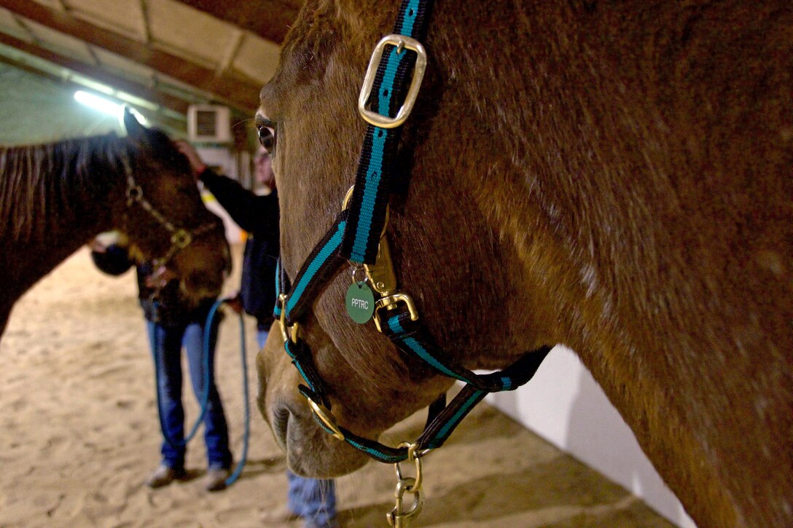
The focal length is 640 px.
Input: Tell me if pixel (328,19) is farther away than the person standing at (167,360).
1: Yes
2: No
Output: 2
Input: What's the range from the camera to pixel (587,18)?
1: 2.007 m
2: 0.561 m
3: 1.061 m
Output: 3
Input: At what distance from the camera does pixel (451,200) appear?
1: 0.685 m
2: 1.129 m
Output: 2
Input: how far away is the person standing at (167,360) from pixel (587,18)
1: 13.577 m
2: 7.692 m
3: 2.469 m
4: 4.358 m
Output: 3
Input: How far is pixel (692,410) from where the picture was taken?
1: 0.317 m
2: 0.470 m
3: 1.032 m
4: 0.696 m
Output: 3
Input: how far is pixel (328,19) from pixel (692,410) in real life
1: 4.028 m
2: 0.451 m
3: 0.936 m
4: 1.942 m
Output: 3
